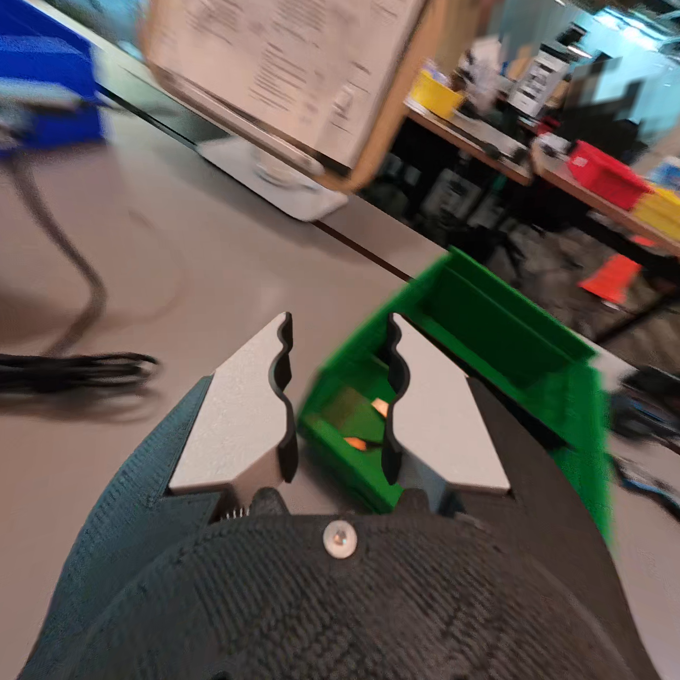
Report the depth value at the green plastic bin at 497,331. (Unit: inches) I'd say 15 in.
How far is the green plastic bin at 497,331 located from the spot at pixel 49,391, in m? My estimate is 0.46 m.
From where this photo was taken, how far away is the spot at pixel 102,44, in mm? 586 mm or so.
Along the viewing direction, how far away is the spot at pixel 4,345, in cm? Around 23 cm.
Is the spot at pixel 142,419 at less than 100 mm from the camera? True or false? False
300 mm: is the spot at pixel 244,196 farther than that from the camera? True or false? True
